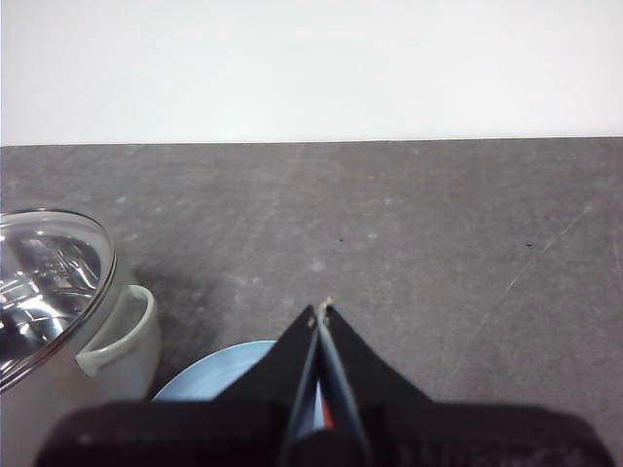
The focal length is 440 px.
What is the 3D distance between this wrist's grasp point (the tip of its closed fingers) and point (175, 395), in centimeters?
30.7

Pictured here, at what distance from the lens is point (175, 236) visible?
60.5 cm

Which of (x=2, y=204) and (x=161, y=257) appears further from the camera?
(x=2, y=204)

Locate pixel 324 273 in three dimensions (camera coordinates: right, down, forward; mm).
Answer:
(6, 50, 520)

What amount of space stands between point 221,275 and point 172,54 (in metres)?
0.44

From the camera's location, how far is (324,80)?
73.9 cm

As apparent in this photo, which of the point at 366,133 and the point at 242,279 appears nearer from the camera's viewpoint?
the point at 242,279

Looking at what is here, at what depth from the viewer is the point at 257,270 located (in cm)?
53.4

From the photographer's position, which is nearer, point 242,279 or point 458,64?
point 242,279

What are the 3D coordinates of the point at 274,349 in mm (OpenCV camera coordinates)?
(-10, 26, 99)

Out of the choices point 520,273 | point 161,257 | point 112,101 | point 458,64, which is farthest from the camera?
point 112,101

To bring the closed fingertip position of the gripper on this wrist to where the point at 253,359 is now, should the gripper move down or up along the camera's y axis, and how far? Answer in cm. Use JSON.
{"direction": "down", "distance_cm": 9.4}

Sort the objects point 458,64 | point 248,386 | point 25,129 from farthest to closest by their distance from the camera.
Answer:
point 25,129 > point 458,64 > point 248,386

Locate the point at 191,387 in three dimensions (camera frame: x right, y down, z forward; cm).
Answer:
(-11.5, 14.0, 39.6)

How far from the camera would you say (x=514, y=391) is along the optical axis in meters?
0.38

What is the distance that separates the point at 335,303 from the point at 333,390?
0.39 meters

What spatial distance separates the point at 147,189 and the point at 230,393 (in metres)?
0.69

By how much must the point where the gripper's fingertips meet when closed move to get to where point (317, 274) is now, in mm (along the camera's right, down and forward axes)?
(-2, 25, 386)

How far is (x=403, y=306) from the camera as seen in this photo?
466 millimetres

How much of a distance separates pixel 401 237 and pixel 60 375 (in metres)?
0.39

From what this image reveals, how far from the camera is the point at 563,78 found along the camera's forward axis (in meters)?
0.68

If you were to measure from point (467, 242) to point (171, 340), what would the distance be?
0.36 meters

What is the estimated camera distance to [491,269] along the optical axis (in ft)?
1.63

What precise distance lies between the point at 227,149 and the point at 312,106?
17.7 cm

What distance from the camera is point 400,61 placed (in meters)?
0.70

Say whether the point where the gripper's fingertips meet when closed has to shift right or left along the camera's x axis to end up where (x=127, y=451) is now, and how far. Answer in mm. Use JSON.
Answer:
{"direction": "left", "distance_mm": 23}

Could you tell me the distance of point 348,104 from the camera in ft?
2.49
